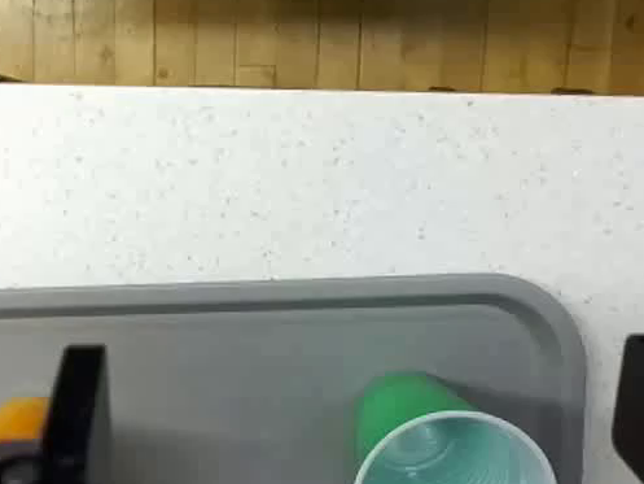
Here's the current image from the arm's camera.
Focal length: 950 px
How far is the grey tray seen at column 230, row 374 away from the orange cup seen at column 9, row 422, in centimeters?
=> I get 12.9 centimeters.
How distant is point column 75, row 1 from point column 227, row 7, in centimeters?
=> Looks like 20.6 centimeters.
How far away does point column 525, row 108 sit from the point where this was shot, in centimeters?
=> Depth: 54.2 centimeters.
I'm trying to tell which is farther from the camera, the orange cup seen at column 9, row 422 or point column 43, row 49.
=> I think point column 43, row 49.
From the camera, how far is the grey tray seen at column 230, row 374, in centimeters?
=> Depth: 54.7 centimeters.
